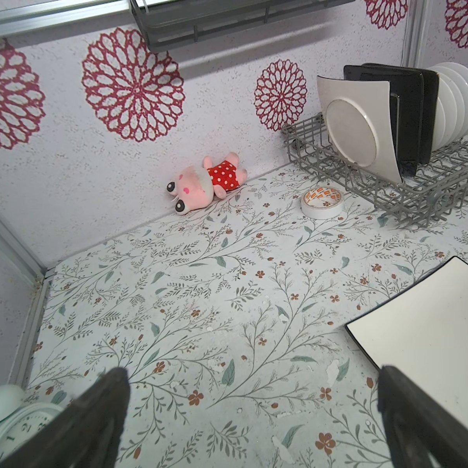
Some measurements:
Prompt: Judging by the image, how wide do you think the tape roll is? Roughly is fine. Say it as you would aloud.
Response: four inches

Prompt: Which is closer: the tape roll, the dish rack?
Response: the dish rack

